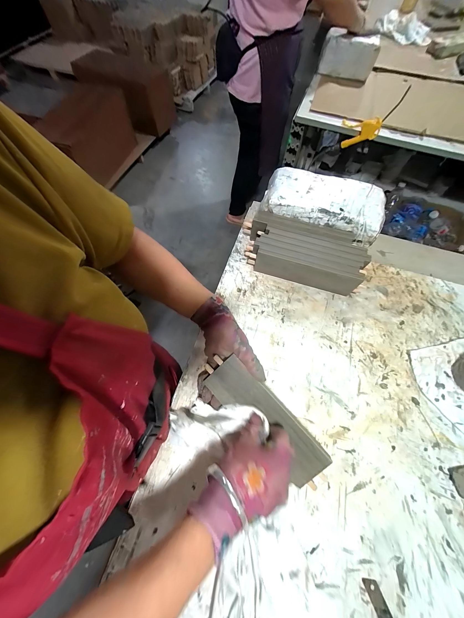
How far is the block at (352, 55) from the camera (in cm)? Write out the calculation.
Edges: (321, 50), (377, 59)
Physical size ≈ 22.3 cm
Size in the image = sqrt((377 - 321)^2 + (59 - 50)^2) = 57 px
Focal length ≈ 220 px
Depth = focal length * physical size / size in the image = 220 * 22.3 / 57 = 86.1 cm
